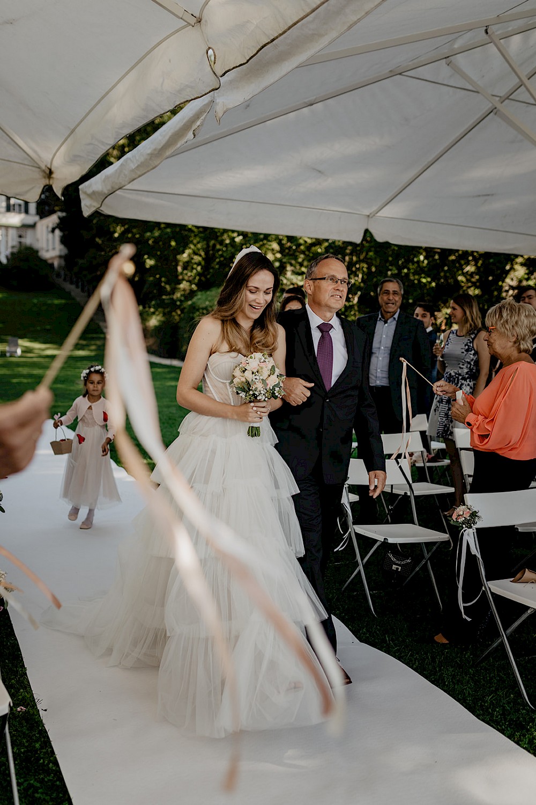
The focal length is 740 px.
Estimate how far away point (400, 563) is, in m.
5.48
